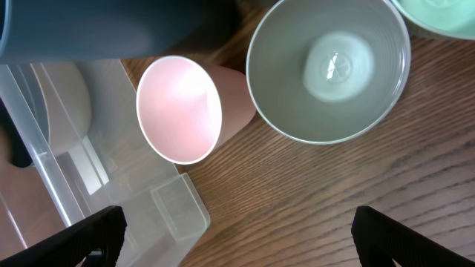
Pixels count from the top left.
Prompt: Is the pink cup near 195,106 within a radius of 26 centimetres around the gripper fingertips? (yes/no)
Response: Yes

